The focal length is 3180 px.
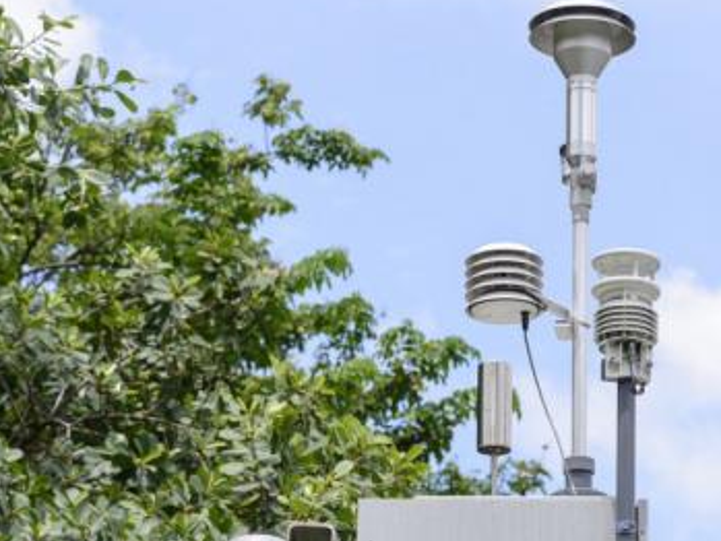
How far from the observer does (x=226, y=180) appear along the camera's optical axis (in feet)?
109

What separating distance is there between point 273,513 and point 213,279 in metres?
4.61

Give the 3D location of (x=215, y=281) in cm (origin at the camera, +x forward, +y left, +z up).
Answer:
(2335, 106, -8)

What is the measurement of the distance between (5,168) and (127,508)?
7.06 feet

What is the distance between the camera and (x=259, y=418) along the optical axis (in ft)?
64.2

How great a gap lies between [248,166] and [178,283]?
12171 millimetres

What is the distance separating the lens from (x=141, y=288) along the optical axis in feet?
72.9

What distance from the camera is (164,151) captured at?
33.6 metres

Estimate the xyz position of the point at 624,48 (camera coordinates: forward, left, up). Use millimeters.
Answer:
(14287, -1188, 998)

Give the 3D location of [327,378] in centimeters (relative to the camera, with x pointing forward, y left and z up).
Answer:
(2844, 30, -97)

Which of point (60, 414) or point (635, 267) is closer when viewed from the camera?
point (635, 267)

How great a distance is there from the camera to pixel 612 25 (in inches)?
554

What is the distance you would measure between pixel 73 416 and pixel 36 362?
127 centimetres

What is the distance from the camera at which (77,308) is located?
2161 cm

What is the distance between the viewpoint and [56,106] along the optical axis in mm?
18850

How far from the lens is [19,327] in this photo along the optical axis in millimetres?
19375

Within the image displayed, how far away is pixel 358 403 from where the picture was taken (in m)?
29.9

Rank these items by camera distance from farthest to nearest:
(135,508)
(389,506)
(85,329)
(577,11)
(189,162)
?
(189,162), (85,329), (135,508), (577,11), (389,506)

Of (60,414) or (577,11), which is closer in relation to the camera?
(577,11)

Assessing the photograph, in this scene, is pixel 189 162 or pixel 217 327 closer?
pixel 217 327

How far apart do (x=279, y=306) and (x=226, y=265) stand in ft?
3.29

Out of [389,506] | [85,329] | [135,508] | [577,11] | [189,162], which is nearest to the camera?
[389,506]

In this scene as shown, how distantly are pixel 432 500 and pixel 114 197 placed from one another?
18729 millimetres
